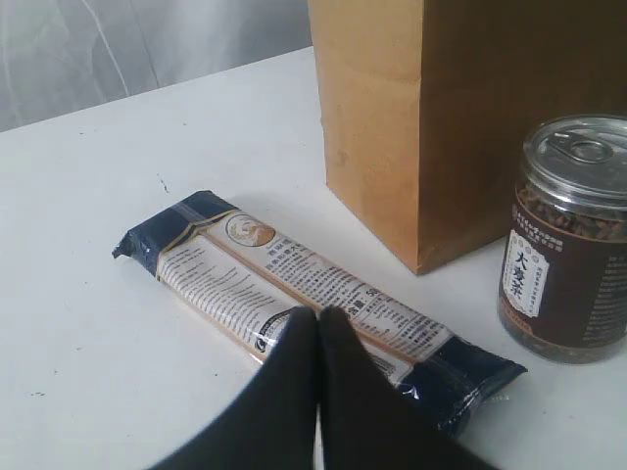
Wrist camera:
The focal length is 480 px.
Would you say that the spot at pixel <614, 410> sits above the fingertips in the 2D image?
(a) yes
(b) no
b
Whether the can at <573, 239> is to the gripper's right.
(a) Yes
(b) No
a
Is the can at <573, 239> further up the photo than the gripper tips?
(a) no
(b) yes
b
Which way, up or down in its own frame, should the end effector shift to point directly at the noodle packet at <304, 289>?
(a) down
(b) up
a
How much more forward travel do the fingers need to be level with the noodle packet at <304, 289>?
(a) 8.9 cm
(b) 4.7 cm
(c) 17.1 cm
c
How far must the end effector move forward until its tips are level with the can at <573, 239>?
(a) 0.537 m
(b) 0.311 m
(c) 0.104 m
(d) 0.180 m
c
